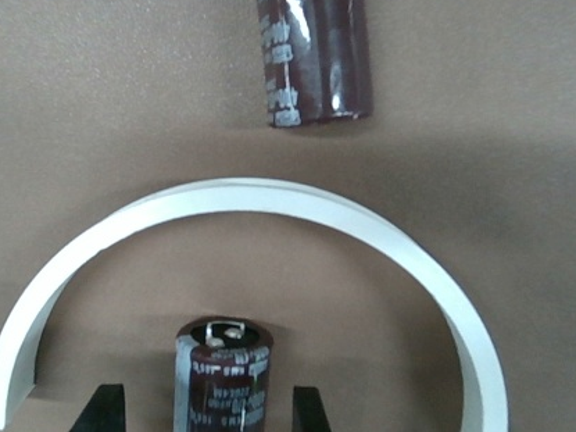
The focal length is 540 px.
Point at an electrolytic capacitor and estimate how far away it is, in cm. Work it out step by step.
Location: (224, 402)
Opposite edges: (174, 400), (265, 408)
Apparent span = √((265 - 174)² + (408 - 400)²) = 91 px
Physical span ≈ 2.8 cm
Distance = focal length × physical span / apparent span = 540 × 2.8 / 91 = 16.6 cm
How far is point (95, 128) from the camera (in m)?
0.171
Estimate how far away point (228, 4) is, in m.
0.161
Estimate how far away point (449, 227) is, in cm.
17.1
